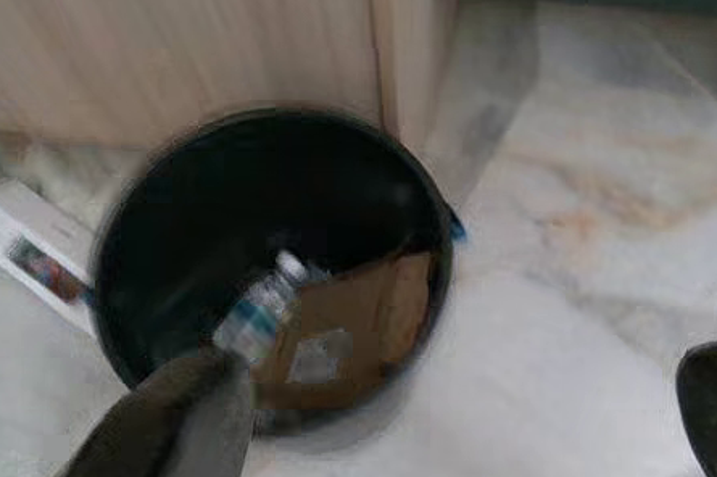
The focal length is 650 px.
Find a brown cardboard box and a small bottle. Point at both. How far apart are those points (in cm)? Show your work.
Brown cardboard box: pixel (355, 324), depth: about 61.5 cm
Small bottle: pixel (247, 331), depth: about 71.8 cm
Difference across the image: about 12.3 cm
Depth difference = 71.8 - 61.5 = 10.3 cm
Distance = sqrt(difference across the image^2 + depth difference^2) = sqrt(12.3^2 + 10.3^2) = 16.0 cm
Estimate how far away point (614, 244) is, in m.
0.781
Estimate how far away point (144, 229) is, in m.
0.572
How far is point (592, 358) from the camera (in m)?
0.732
